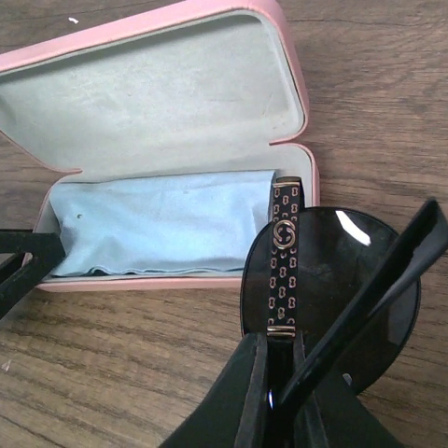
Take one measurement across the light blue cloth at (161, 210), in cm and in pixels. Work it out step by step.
Real size ≈ 5.2 cm
Opposite edges: (160, 177), (165, 271)
Size in pixels = √((165 − 160)² + (271 − 177)²) = 94 px
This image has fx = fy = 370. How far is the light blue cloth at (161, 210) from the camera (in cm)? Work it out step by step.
Depth = focal length × real size ÷ size in pixels = 370 × 5.2 ÷ 94 = 20.5 cm
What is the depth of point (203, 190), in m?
0.19
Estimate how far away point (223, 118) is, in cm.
17.5
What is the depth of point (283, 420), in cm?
7.4
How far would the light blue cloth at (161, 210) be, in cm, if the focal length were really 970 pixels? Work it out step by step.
Depth = focal length × real size ÷ size in pixels = 970 × 5.2 ÷ 94 = 53.7 cm
